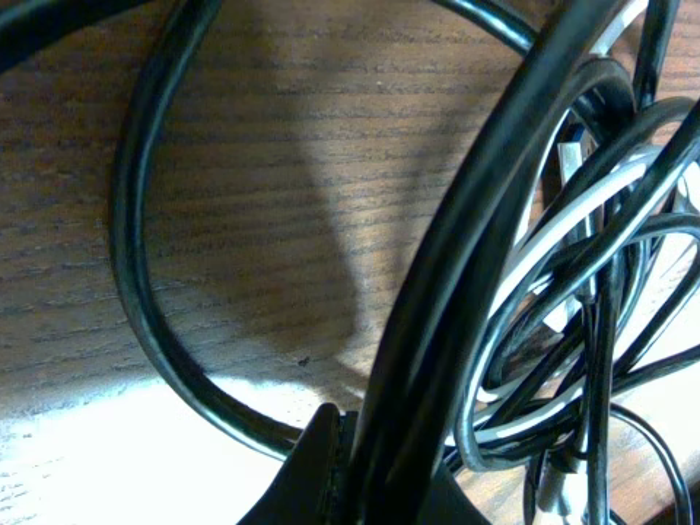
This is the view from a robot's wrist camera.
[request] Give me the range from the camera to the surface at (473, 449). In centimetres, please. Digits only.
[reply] 10.5
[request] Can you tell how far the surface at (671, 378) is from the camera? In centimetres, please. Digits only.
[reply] 22.1
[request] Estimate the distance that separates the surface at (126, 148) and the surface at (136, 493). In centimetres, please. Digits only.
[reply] 6.9
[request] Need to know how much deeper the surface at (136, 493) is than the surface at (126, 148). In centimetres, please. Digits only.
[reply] 3.1
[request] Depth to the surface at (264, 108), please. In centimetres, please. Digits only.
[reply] 7.1
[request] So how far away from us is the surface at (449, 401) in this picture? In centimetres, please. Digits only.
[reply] 6.9
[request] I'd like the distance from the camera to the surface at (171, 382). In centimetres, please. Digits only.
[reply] 8.3
